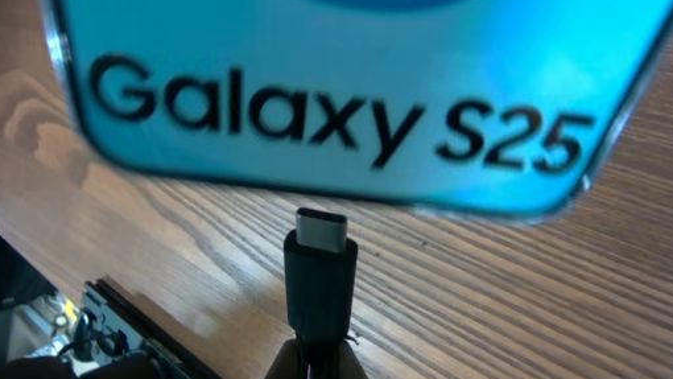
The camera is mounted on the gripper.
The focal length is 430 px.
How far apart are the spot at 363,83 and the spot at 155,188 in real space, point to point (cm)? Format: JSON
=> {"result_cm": 40.0}
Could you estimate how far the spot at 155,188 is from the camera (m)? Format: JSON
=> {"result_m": 0.417}
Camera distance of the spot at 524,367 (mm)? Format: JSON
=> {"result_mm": 251}
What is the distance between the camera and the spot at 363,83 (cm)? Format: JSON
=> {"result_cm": 6.1}
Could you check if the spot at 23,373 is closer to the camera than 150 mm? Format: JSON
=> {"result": false}
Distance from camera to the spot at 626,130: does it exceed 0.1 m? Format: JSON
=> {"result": true}
